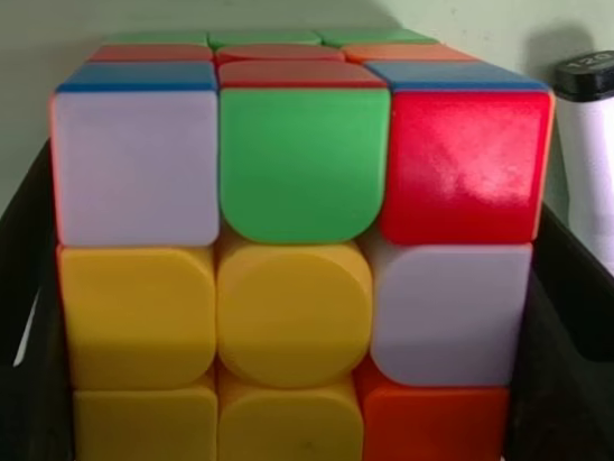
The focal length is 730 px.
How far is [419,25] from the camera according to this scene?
135 mm

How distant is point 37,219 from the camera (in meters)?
0.100

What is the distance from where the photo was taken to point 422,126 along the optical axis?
0.281 ft

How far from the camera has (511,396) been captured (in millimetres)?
101

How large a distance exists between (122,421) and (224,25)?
2.81 inches

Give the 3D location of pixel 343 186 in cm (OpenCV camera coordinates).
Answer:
(0.4, -0.5, 8.7)

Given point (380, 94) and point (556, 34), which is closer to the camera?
point (380, 94)

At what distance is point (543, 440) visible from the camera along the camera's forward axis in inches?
3.64

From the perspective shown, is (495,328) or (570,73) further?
(570,73)

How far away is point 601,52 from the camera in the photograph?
0.142m

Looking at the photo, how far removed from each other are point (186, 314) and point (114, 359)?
0.037 feet

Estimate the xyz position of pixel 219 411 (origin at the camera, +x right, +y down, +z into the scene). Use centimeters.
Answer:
(-1.2, 2.4, 9.6)

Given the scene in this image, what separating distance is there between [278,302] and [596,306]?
4.1 centimetres

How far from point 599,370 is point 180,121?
0.055 metres

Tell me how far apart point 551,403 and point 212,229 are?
44mm

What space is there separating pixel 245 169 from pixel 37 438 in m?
0.037

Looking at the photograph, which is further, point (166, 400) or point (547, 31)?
point (547, 31)

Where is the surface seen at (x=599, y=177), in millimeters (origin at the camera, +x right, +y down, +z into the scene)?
(52, -10, 137)

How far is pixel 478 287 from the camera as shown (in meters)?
0.095

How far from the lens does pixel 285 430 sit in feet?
0.323

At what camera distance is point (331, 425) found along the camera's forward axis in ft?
0.325
